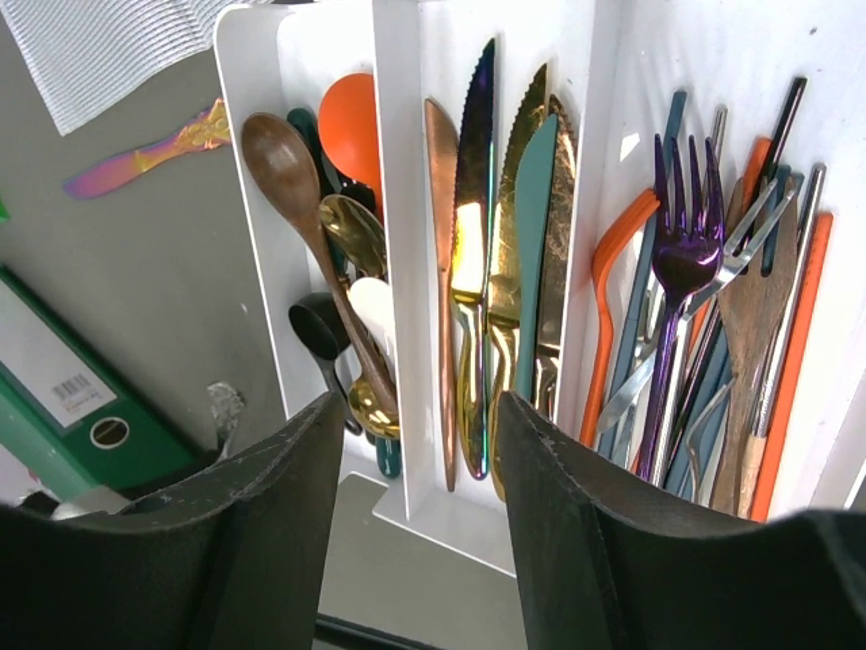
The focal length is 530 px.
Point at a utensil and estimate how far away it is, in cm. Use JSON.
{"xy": [275, 152], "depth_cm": 23.8}
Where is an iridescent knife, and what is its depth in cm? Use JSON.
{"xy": [206, 132], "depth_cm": 29.7}
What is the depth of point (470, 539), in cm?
29.6
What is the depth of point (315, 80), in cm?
24.6
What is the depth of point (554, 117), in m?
0.197
